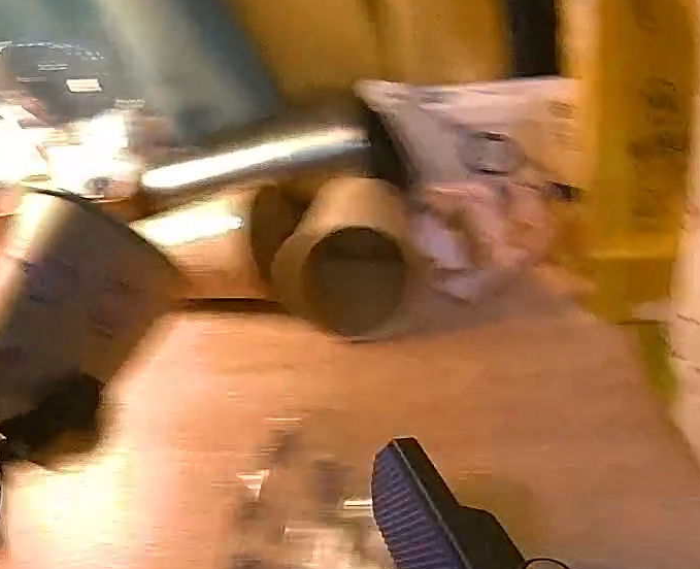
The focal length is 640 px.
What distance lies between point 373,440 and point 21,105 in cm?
38.0

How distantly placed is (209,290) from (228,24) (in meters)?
0.18

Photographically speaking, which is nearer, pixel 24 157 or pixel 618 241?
pixel 618 241

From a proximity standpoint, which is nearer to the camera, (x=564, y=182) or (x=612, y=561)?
(x=612, y=561)

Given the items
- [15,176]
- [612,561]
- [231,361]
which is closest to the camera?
[612,561]

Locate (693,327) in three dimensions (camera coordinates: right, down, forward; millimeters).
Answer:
(143, 17, 234)

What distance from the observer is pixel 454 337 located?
13.45 inches

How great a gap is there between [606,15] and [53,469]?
1.156 feet

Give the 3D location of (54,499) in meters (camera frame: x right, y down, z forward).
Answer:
(-0.149, 0.114, 0.291)

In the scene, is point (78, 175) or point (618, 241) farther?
point (78, 175)

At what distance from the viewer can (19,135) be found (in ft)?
1.46

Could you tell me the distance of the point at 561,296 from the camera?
34.9cm

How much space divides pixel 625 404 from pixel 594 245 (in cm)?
7.7

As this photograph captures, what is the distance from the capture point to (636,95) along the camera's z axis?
0.26 metres

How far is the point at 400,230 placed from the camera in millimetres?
329

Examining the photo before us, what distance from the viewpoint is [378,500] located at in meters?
0.12

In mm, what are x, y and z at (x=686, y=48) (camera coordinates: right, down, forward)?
(152, -97, 236)

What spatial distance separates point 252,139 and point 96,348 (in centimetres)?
26.0

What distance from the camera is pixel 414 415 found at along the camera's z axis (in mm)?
305

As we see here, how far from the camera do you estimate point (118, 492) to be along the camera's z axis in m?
0.29

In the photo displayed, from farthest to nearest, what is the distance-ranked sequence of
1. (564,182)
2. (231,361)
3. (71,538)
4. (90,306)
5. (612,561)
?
(564,182), (231,361), (71,538), (612,561), (90,306)

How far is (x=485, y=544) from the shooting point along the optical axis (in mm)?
89

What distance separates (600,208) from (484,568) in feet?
0.79
